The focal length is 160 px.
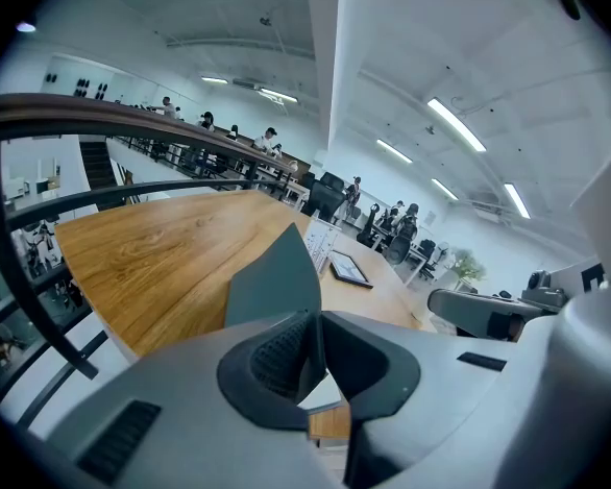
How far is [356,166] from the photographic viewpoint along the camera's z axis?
4.875 metres

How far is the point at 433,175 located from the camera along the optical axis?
4.342m

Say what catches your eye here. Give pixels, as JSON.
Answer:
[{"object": "grey cover", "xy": [274, 283]}]

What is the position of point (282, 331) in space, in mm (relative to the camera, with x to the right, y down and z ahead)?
(-13, 48, 81)

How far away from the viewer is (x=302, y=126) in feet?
15.191

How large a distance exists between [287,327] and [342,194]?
2105 millimetres

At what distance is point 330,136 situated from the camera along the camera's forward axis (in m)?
3.552

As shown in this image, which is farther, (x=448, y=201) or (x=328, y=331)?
(x=448, y=201)

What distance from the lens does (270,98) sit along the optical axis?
12.356 ft

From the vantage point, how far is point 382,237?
269.1 centimetres

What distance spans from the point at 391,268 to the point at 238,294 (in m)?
0.900

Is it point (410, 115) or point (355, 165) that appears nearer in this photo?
point (410, 115)

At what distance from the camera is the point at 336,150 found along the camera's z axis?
4.816 meters

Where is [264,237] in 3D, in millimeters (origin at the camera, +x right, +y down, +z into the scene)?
(-131, -23, 491)

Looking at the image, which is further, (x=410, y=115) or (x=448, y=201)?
(x=448, y=201)

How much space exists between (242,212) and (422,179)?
6.386 metres

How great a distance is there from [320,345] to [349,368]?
0.028 meters

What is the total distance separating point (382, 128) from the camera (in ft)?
12.298
